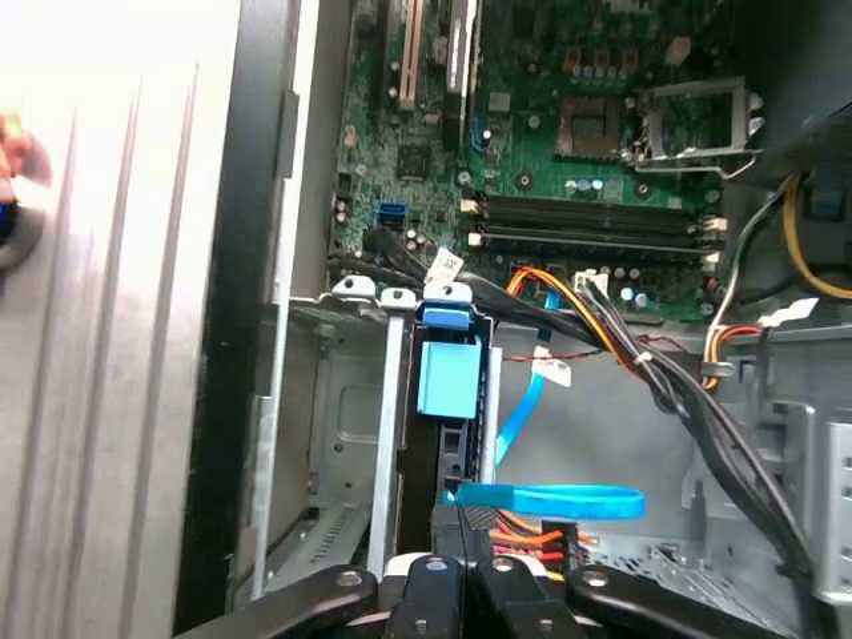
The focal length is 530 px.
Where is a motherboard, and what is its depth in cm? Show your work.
Position in the image: (519, 133)
Opposite edges: (341, 129), (716, 164)
Span in the image = sqrt((716 - 341)^2 + (164 - 129)^2) = 377 px
Real span ≈ 23.2 cm
Distance = focal length * real span / span in the image = 530 * 23.2 / 377 = 32.6 cm
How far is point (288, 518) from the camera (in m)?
0.28
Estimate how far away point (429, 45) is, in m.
0.34
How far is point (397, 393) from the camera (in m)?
0.19
